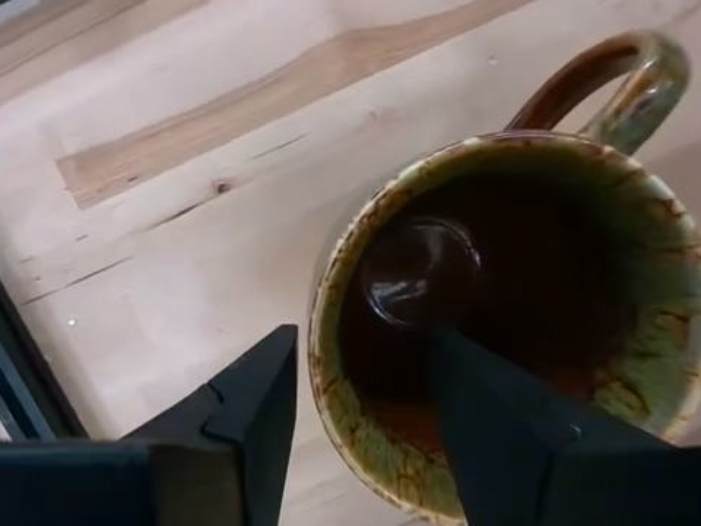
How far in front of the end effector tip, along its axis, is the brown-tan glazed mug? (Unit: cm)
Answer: about 0.9 centimetres
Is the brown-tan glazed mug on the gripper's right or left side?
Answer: right
